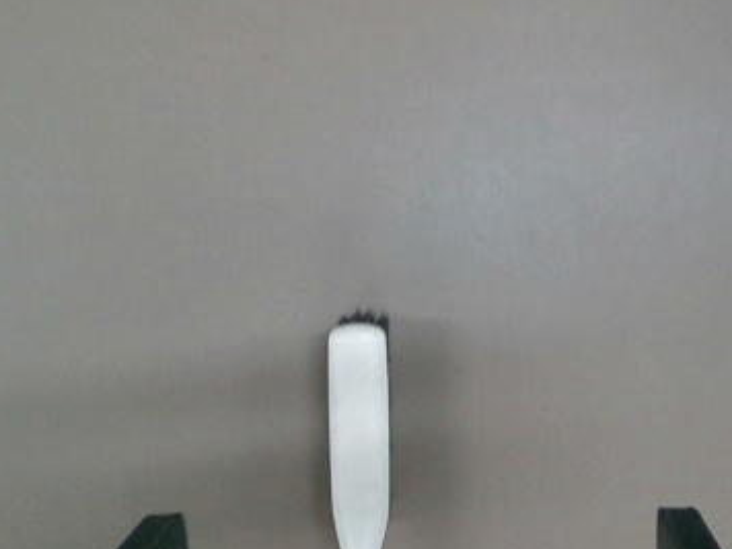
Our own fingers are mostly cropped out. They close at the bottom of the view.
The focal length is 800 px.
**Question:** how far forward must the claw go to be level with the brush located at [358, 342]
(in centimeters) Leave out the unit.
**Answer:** 34.6

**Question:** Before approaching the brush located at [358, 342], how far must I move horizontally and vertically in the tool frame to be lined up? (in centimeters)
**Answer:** 6.1 to the left, 5.1 down

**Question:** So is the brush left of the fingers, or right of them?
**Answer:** left

